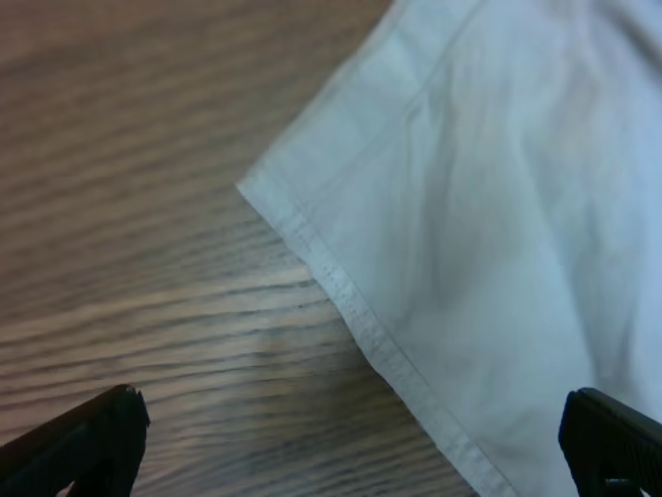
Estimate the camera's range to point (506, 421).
Roughly 182 millimetres from the viewpoint.
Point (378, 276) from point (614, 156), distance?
116 millimetres
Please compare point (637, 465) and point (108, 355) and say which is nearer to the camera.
The nearer one is point (637, 465).
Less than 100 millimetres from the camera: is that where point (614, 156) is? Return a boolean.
false
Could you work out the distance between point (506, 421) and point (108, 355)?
Straight line: 169 millimetres.
